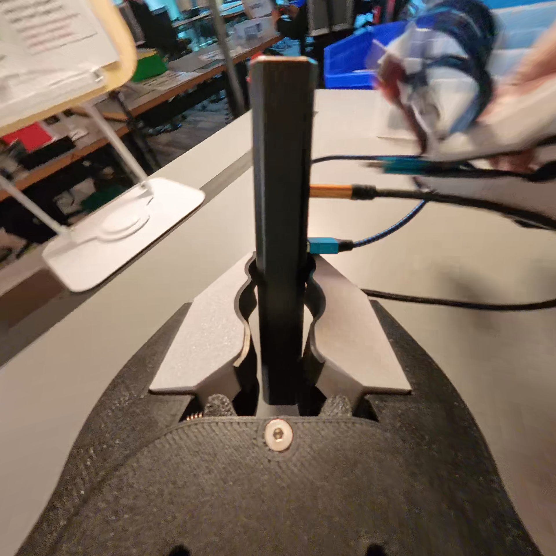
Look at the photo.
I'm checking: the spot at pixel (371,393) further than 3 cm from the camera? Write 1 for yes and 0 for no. 1
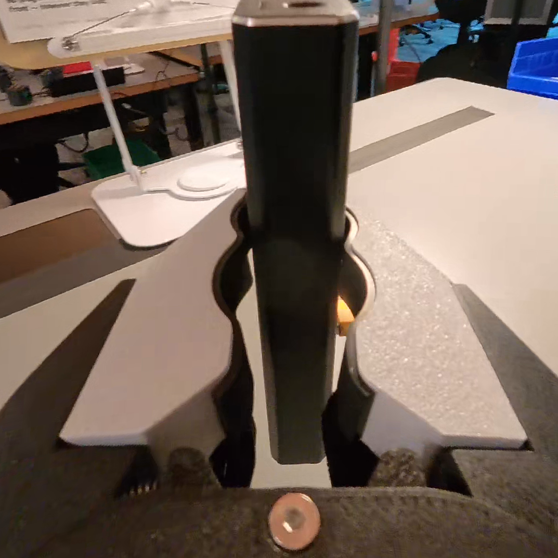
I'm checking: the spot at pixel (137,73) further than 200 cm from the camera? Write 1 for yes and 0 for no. 0
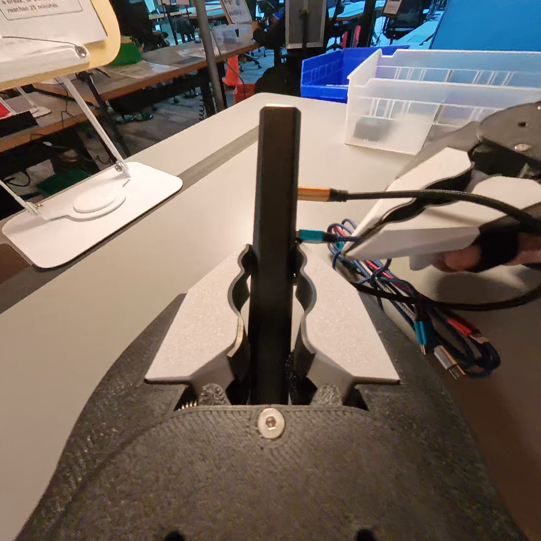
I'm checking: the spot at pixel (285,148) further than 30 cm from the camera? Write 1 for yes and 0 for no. 0
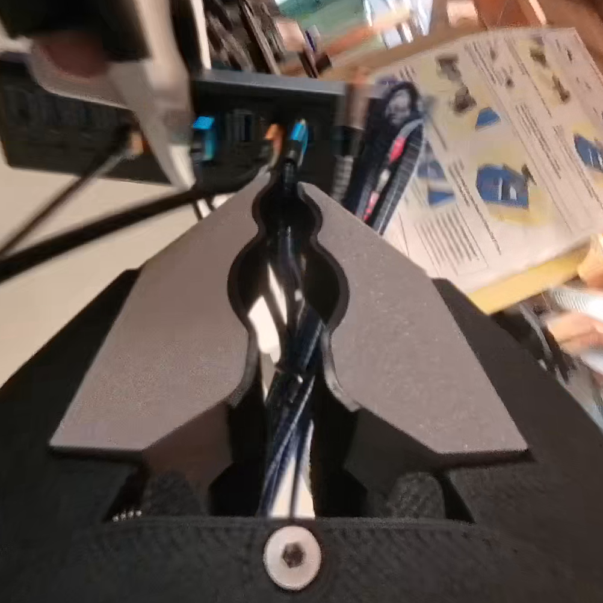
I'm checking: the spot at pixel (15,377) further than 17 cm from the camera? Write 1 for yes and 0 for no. 0
